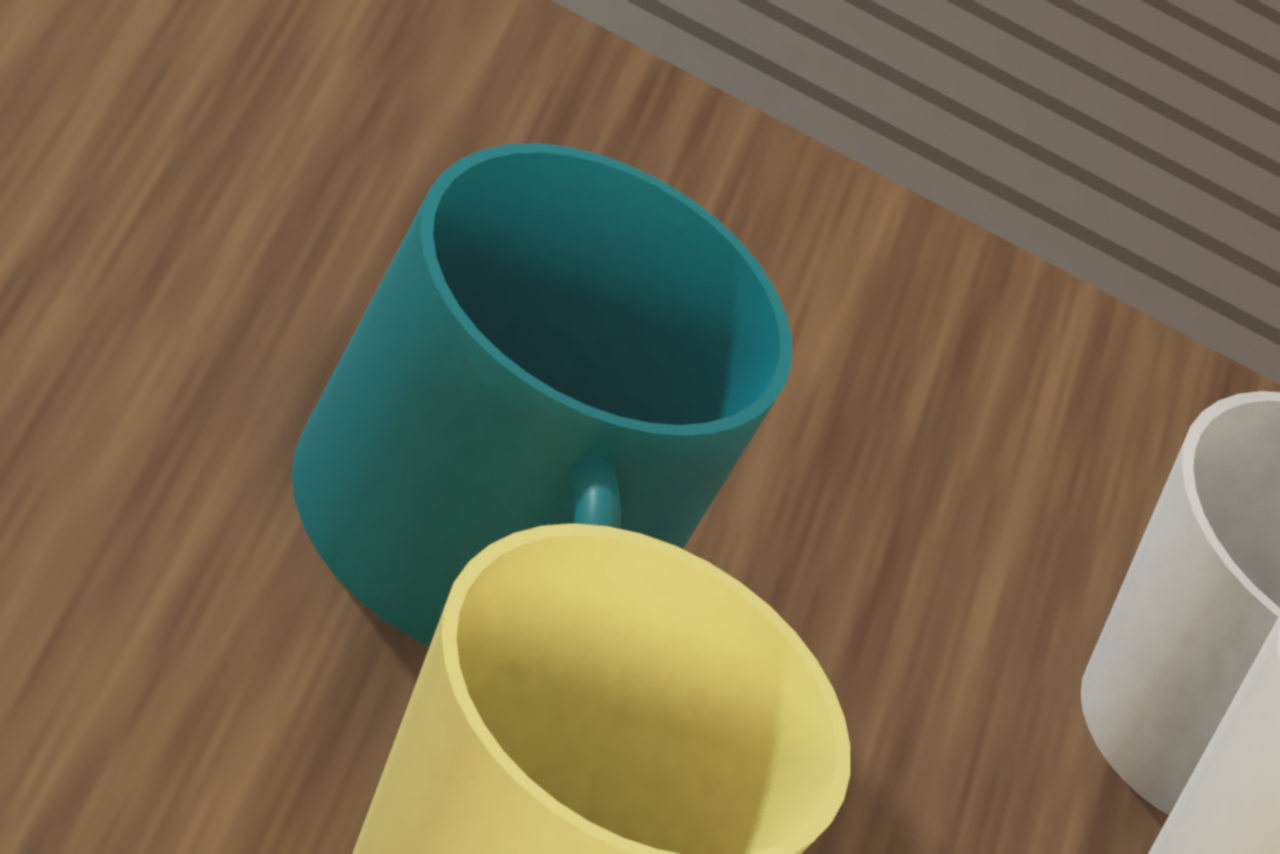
Question: Which is the more faraway one, the spot at pixel <679, 589> or the mug near <579, 320>? Format: JSON
Answer: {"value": "mug near <579, 320>"}

Question: how far away is the spot at pixel <1155, 707> from the camera in this shot
In inches, please. A rough figure will do. Format: JSON
Answer: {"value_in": 40}

Question: the spot at pixel <726, 245> further than 82 in from cam
Format: JSON
Answer: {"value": false}

Question: Camera distance of the spot at pixel <1045, 814>? In inches, please. A rough figure will do. Format: JSON
Answer: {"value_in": 40}

Question: Based on this photo, what's the distance between the spot at pixel <679, 589> and the mug near <579, 320>? In inches, please. A rough figure will do. Format: JSON
Answer: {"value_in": 6}

Question: Compute the depth of the spot at pixel <699, 545> in camera coordinates. In inches, please. A rough figure will do. Format: JSON
Answer: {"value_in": 40}

